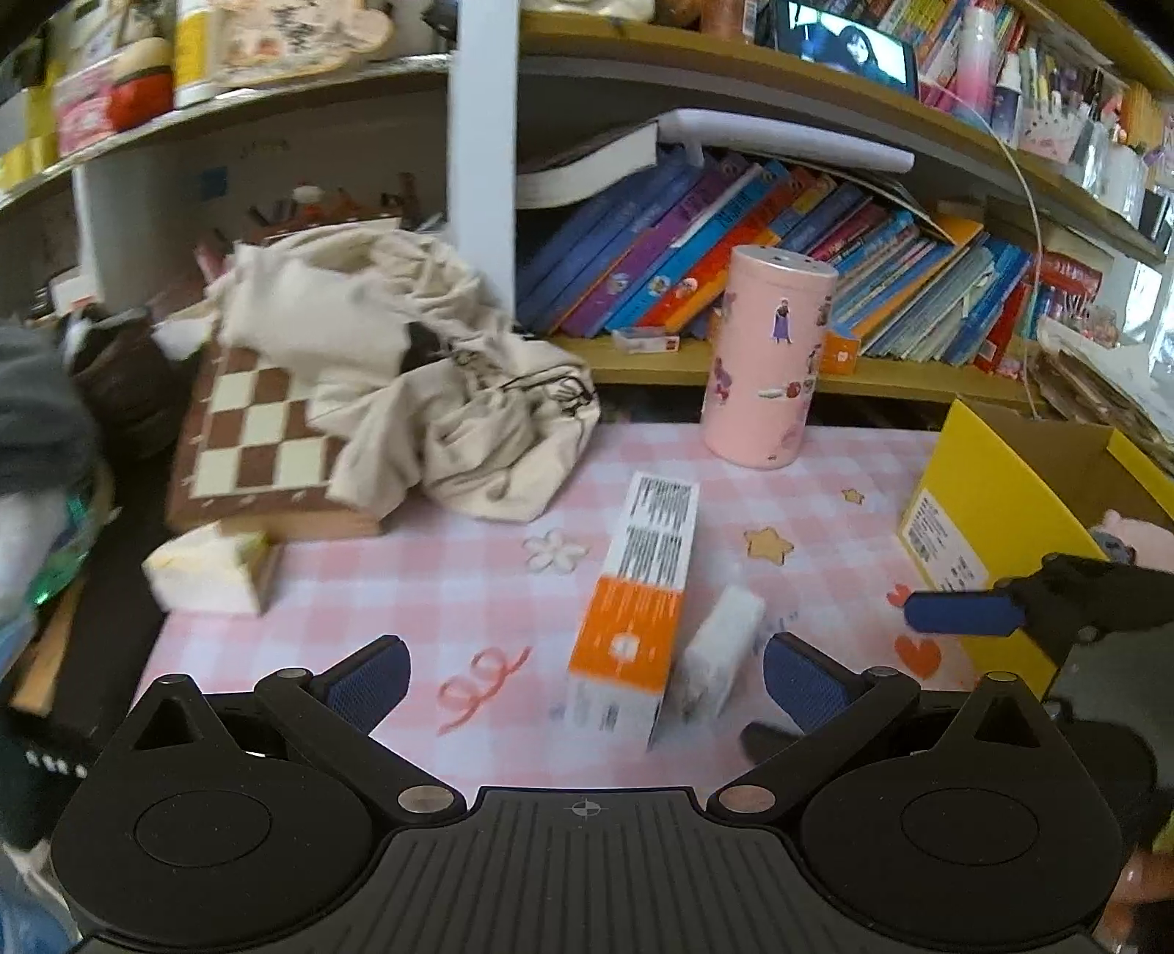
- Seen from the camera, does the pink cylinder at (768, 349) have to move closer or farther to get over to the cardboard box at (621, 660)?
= closer
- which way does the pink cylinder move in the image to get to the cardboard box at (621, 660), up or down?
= down
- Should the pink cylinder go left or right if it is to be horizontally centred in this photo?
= left
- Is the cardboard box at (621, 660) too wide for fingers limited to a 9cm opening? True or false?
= false
